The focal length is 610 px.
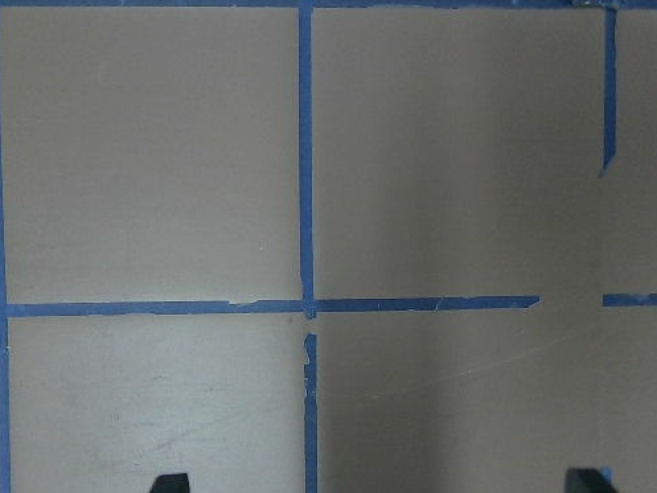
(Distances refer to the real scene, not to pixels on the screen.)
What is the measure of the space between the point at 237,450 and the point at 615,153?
38.4 centimetres

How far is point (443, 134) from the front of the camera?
0.49 m

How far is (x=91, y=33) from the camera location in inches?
18.80

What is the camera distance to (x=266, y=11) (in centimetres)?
48.3

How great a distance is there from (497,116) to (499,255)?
11.0 centimetres

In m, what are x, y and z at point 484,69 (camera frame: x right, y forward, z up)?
(0.124, 0.490, 0.140)

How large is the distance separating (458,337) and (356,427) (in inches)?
4.28

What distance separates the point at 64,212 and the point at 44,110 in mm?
80

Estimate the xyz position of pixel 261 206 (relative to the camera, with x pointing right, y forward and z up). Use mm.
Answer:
(-53, 483, 31)

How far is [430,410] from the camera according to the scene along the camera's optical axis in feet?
1.60

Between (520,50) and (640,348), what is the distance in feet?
0.85

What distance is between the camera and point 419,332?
48.9 centimetres

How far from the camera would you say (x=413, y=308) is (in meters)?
0.49

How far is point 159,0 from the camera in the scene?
480mm

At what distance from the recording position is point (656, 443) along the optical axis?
0.50 metres

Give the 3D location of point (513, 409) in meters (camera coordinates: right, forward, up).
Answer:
(0.149, 0.492, -0.131)

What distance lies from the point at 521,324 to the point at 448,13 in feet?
0.83

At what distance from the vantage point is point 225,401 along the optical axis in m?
0.48
